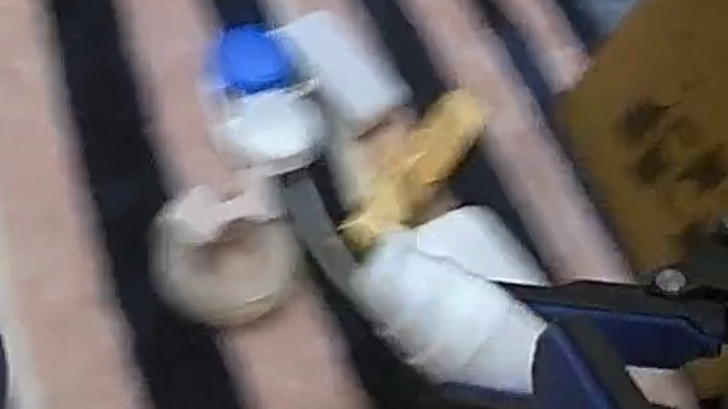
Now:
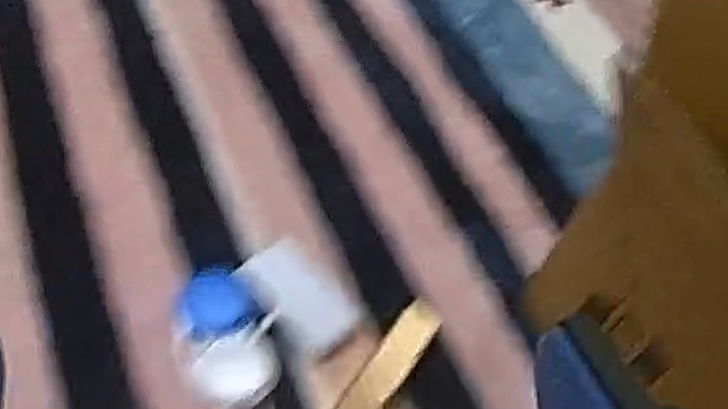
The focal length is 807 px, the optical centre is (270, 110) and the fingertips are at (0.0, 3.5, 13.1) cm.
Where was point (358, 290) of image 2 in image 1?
[397, 70]
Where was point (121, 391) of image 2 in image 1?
[139, 143]
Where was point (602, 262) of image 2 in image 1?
[656, 60]
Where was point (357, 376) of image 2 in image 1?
[396, 159]
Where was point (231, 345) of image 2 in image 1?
[269, 105]
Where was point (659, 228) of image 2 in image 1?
[720, 30]
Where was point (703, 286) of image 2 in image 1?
out of view
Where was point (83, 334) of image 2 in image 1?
[97, 79]
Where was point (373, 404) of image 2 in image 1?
[420, 185]
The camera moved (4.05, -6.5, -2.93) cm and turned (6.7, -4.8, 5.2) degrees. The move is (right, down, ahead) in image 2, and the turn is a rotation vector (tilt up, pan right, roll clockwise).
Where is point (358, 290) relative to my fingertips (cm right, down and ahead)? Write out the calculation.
In image 1: (397, 70)
Lens distortion: small
Corrected for the turn = (397, 70) rotated by (-6.7, 4.8, -5.2) degrees = (467, 150)
Disparity in y = 150 − 290 = -140 px
Pixels from centre = 150 − 110 = 40 px
Depth = (focal length × move down − pixels from centre × move ahead) / disparity = (807 × (-6.5) − 40 × (-2.93)) / (-140) = (-5245.5 − (-117.2)) / (-140) = -5128.3 / (-140) = 36.6 cm
Right of the camera ≈ 4.1 cm
Down from the camera ≈ 8.3 cm
Offset = (right, down, depth) − fingertips = (4.1, 8.3, 36.6) − (0.0, 3.5, 13.1) = (4.1, 4.8, 23.5) cm
Between the fingers? no
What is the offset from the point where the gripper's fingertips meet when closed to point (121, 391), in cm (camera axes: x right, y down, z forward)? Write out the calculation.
In image 1: (139, 143)
Lens distortion: too large to triangulate
Estimated depth ≈ 30.2 cm
Right of the camera ≈ -5.9 cm
Down from the camera ≈ 11.1 cm
Offset = (right, down, depth) − fingertips = (-5.9, 11.1, 30.2) − (0.0, 3.5, 13.1) = (-5.9, 7.6, 17.1) cm
Between the fingers? no
